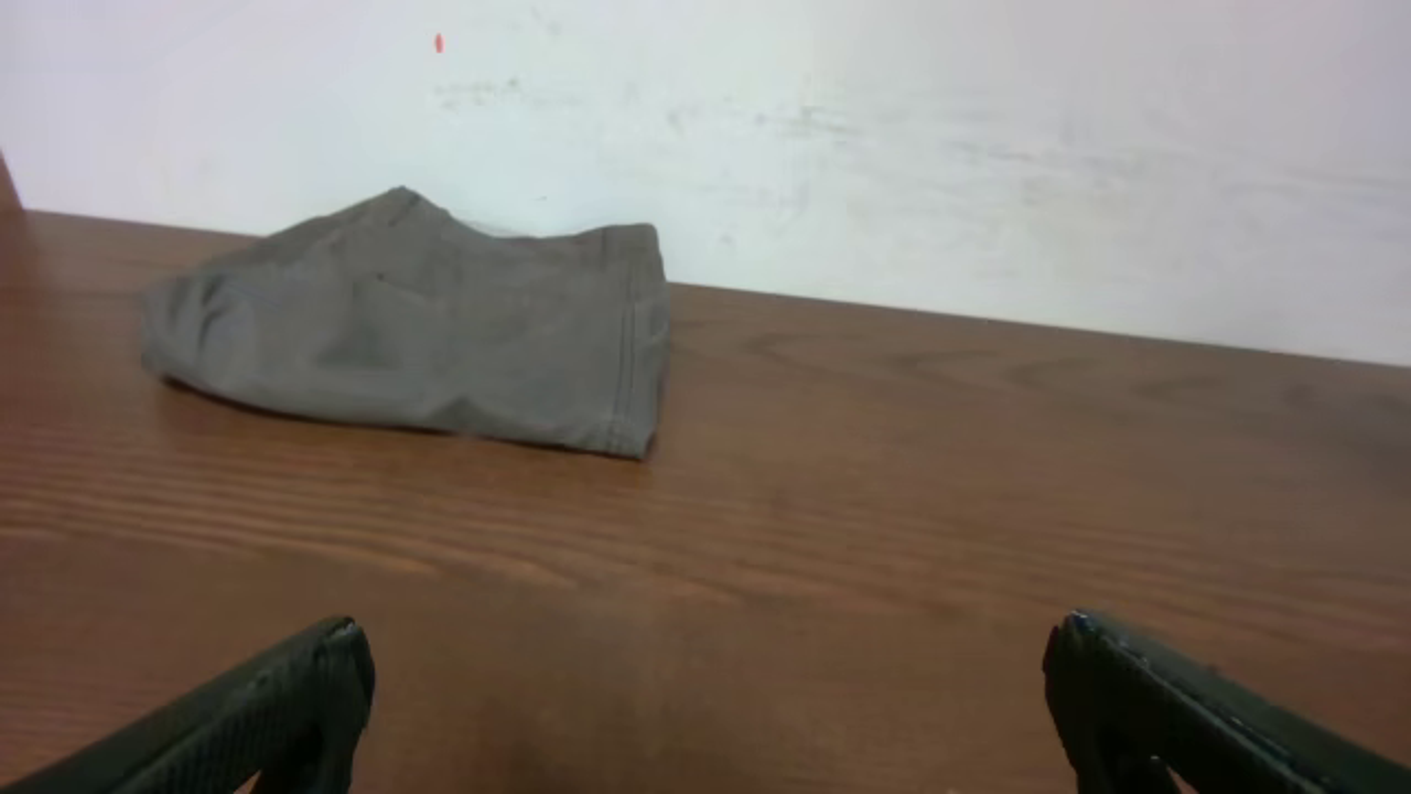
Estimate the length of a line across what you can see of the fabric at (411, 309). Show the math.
Real size ≈ 28.4 cm
Edge pixels: (167, 280), (666, 340)
Size in the image = sqrt((666 - 167)^2 + (340 - 280)^2) = 503 px
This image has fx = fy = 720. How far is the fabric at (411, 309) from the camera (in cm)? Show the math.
Distance = focal length * real size / size in the image = 720 * 28.4 / 503 = 40.7 cm
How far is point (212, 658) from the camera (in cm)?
26.2
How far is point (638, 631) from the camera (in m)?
0.298
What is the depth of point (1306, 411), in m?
0.562
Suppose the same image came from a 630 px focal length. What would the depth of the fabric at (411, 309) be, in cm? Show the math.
Distance = focal length * real size / size in the image = 630 * 28.4 / 503 = 35.6 cm
